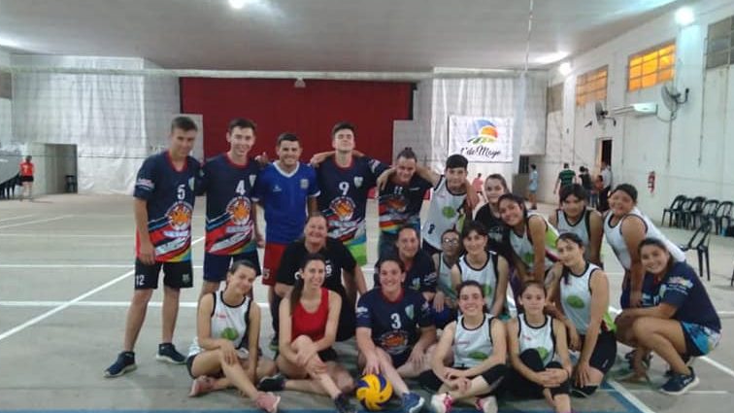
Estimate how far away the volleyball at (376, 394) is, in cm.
331.6
